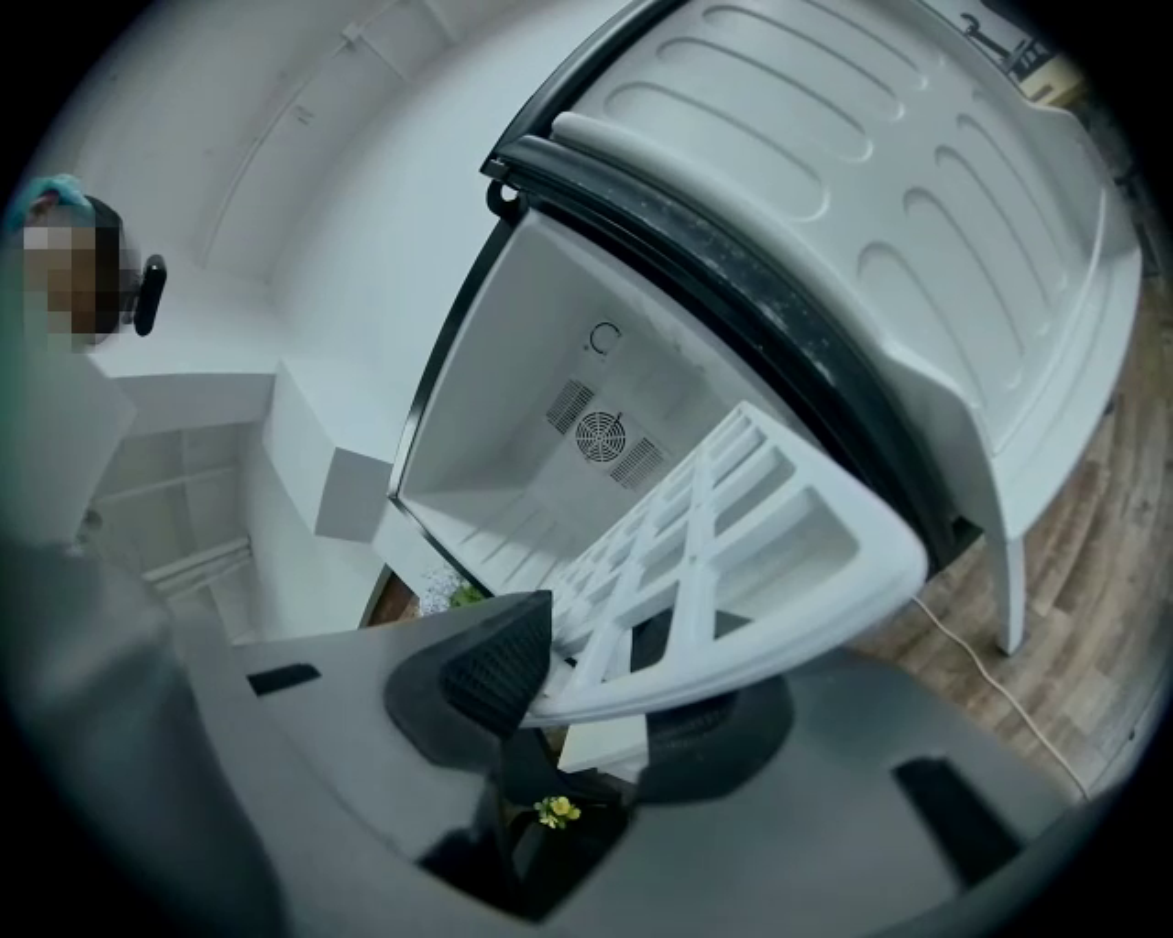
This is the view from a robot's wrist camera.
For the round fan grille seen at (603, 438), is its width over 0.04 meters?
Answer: Yes
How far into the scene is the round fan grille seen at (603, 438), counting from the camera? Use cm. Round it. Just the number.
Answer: 43
